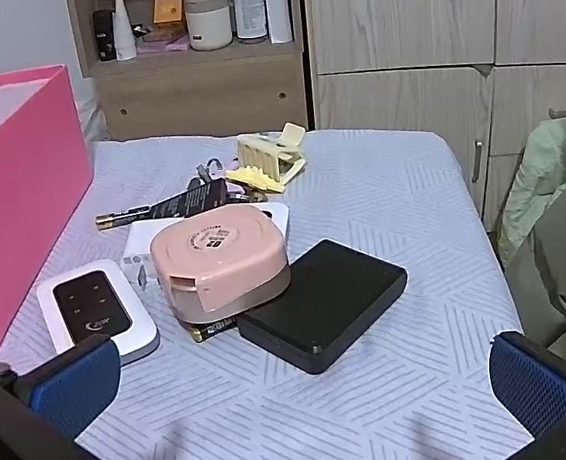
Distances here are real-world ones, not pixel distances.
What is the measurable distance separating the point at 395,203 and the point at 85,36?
40.90 inches

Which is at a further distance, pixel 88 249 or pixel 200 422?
pixel 88 249

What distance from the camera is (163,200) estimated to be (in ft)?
1.542

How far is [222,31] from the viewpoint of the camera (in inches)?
47.82

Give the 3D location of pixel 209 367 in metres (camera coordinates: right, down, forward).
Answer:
(-0.040, 0.075, 0.307)

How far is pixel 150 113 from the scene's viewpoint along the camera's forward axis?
49.27 inches

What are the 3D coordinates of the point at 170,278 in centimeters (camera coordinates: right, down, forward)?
(-6.0, 2.6, 30.3)

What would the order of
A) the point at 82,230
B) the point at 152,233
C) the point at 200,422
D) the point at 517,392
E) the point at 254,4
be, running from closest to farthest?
the point at 517,392, the point at 200,422, the point at 152,233, the point at 82,230, the point at 254,4

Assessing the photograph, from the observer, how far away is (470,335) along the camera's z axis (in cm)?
30.1

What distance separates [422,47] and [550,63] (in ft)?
0.997

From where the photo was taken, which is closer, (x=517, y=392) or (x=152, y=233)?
(x=517, y=392)

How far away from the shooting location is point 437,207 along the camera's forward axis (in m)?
0.421

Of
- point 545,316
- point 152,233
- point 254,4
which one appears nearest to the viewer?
point 152,233

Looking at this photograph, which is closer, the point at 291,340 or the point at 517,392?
the point at 517,392

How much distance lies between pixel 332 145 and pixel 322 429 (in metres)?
0.319

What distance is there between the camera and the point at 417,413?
10.27 inches

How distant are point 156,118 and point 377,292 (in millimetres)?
1040

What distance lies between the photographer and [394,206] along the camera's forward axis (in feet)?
1.401

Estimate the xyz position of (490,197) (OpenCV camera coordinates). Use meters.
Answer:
(0.504, -0.077, 1.337)

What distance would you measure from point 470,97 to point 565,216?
671mm

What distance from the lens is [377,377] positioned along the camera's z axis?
28.4cm

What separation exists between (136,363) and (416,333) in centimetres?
15.8

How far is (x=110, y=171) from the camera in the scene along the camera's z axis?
0.524 metres
